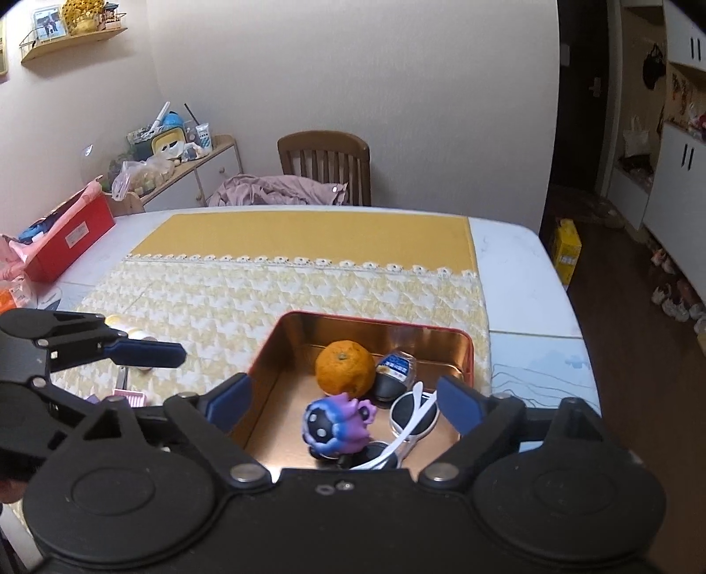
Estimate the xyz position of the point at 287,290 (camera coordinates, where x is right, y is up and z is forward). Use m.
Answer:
(-0.079, 0.015, 0.450)

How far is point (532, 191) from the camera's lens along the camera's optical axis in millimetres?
1108

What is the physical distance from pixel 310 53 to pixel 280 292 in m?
1.025

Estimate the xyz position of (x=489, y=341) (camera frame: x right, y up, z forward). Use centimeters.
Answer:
(16.3, -4.4, 34.6)

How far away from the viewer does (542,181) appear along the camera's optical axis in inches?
41.98

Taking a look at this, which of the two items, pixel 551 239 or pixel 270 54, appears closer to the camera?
pixel 270 54

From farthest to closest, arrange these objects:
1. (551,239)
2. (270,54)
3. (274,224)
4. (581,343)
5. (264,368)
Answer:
1. (551,239)
2. (270,54)
3. (274,224)
4. (581,343)
5. (264,368)

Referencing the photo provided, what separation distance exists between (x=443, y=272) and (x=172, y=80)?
1.433 meters

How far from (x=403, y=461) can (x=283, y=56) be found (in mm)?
1306

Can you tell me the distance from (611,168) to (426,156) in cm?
220.2

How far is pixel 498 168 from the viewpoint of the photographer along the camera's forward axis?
1.089 m

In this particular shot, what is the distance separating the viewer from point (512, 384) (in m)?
0.302

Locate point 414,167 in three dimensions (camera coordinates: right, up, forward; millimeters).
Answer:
(269, 516, 1174)

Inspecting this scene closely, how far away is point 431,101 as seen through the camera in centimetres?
99.0

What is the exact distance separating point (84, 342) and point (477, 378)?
1.108 feet

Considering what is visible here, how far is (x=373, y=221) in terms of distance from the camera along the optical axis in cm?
56.9

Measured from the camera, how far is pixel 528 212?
116.9 cm

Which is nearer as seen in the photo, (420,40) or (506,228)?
(506,228)

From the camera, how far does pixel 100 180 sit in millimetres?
739

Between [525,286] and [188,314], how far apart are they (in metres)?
0.479

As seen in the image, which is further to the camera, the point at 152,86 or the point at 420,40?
the point at 152,86

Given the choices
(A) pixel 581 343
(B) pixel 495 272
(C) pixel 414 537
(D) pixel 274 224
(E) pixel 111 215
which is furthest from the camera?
(E) pixel 111 215

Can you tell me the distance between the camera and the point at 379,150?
3.816ft
